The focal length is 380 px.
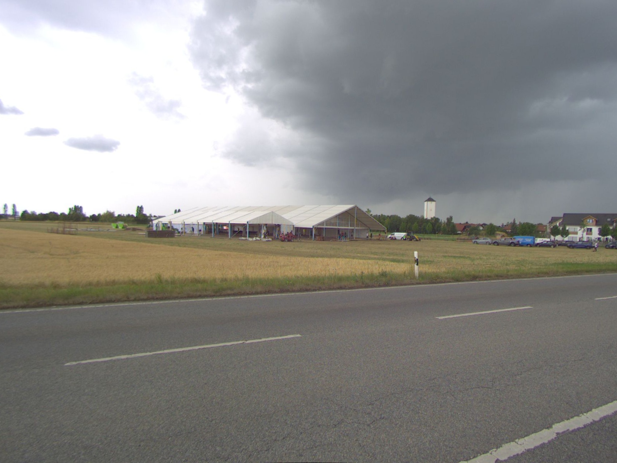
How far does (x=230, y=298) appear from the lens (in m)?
8.66

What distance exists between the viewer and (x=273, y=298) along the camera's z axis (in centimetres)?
879

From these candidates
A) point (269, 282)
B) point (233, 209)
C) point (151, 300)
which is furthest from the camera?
point (233, 209)

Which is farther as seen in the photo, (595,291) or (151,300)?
(595,291)

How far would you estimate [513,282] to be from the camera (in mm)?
12452

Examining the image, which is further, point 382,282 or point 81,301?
point 382,282

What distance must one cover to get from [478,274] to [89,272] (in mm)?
13684

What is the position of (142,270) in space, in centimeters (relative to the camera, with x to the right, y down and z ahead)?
(-564, 127, 1299)

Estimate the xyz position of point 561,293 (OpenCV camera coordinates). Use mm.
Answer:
(7037, 1637, 10463)

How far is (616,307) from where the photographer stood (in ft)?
27.5

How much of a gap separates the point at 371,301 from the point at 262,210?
6353cm

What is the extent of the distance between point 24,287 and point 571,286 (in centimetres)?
1520

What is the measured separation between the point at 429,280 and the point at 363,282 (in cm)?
266

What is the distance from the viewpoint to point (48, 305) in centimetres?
757

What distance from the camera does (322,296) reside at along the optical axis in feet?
29.9

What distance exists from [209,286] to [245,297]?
140cm

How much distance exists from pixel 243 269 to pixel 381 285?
21.4ft

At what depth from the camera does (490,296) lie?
31.0 ft

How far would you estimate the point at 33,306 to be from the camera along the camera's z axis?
24.5 feet

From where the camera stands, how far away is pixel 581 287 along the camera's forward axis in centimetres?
1171

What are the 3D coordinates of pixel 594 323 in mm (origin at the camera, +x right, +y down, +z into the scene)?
(5113, 1578, 6716)

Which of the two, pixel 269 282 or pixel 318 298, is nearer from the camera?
pixel 318 298

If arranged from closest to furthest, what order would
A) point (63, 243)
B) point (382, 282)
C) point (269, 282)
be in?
1. point (269, 282)
2. point (382, 282)
3. point (63, 243)
